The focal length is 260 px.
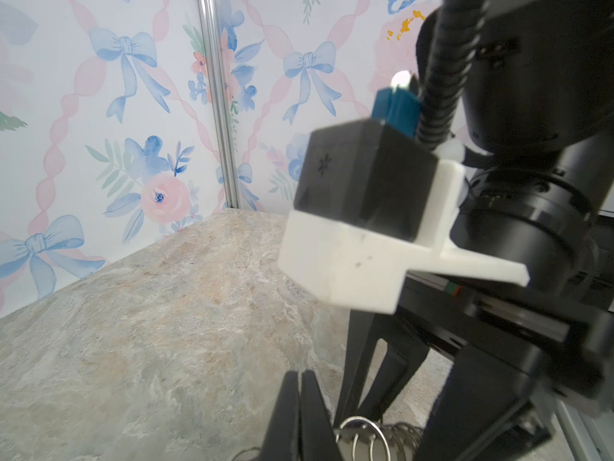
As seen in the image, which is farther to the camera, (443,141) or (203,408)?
(203,408)

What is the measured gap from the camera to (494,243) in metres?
0.121

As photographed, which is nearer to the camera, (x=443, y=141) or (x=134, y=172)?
(x=443, y=141)

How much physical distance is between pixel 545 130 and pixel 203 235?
0.637 m

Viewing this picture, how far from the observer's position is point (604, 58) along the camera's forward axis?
89 millimetres

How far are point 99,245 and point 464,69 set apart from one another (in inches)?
26.07

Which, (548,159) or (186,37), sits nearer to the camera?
(548,159)

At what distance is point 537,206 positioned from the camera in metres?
0.121

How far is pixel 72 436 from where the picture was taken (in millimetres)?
230

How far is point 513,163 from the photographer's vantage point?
0.431ft

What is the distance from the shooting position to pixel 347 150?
2.51 inches

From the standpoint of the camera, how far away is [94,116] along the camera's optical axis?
1.628 ft

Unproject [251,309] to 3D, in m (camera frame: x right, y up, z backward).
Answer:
(-0.085, -0.113, -0.390)

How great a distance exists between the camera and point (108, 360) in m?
0.307

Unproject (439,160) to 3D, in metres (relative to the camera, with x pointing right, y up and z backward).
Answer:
(0.037, 0.018, -0.074)

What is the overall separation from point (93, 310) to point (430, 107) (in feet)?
1.664

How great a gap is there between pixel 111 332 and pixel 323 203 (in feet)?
1.376

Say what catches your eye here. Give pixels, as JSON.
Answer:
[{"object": "wire rings", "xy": [362, 434]}]
